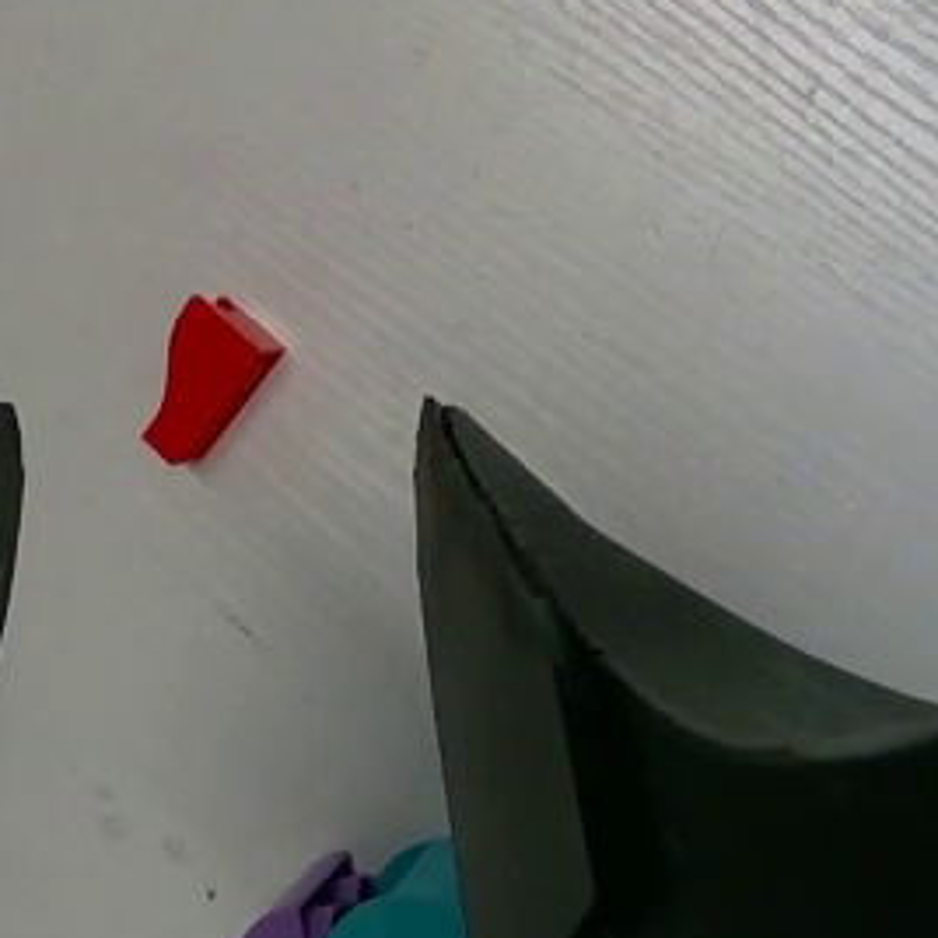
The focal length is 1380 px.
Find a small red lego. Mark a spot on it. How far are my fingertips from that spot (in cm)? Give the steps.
Where the fingertips would meet: at (215, 436), depth ≈ 14.9 cm
Small red lego: at (222, 351), depth ≈ 28.5 cm
Forward = object depth − fingertip depth = 28.5 − 14.9 = 13.6 cm
Right of the fingertips ≈ -0.4 cm
Down from the fingertips ≈ -0.2 cm
Total distance = √(forward² + right² + down²) = √(13.6² + (-0.4)² + (-0.2)²) = 13.6 cm
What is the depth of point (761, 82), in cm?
26.1
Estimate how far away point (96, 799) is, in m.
0.31
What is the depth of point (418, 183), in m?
0.28
